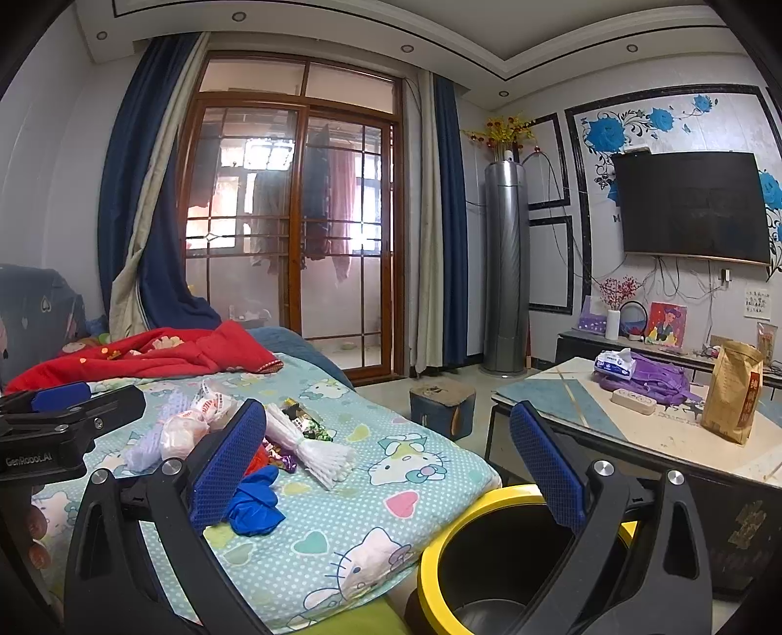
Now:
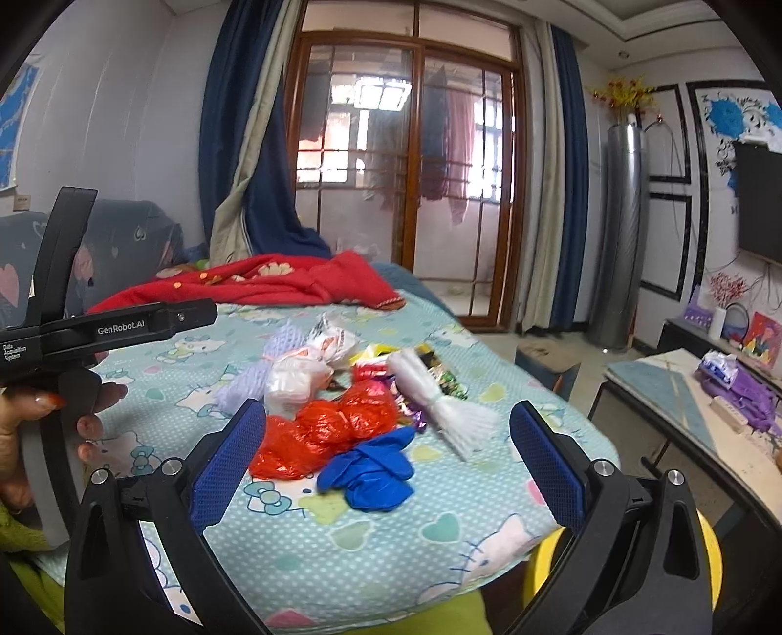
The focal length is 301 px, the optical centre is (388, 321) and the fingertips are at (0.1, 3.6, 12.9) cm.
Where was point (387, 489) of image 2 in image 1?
[258, 514]
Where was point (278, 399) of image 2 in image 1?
[171, 453]
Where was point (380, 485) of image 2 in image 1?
[252, 511]
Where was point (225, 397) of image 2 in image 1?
[131, 457]
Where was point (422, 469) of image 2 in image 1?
[291, 500]
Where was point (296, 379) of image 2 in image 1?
[182, 435]
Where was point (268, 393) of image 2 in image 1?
[163, 449]
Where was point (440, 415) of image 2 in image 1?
[304, 456]
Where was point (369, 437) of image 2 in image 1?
[242, 477]
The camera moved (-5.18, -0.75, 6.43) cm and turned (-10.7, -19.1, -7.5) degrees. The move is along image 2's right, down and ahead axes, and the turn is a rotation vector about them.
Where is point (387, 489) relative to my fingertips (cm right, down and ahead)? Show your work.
Match in image 1: (258, 514)
Lens distortion: too large to triangulate
Depth by eye ≈ 19.1 cm
Right of the camera ≈ -0.1 cm
Down from the camera ≈ 12.0 cm
Offset = (right, down, depth) - fingertips = (-0.1, 12.0, 19.1) - (0.1, 3.6, 12.9) = (-0.2, 8.4, 6.2) cm
If I closed now, would that point be between the fingertips? no
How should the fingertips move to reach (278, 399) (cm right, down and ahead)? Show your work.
Match in image 1: (171, 453)
Lens distortion: too large to triangulate
Depth by eye ≈ 26.5 cm
Right of the camera ≈ -10.5 cm
Down from the camera ≈ 7.4 cm
Offset = (right, down, depth) - fingertips = (-10.5, 7.4, 26.5) - (0.1, 3.6, 12.9) = (-10.6, 3.8, 13.6) cm
If I closed now, would that point be between the fingertips? no
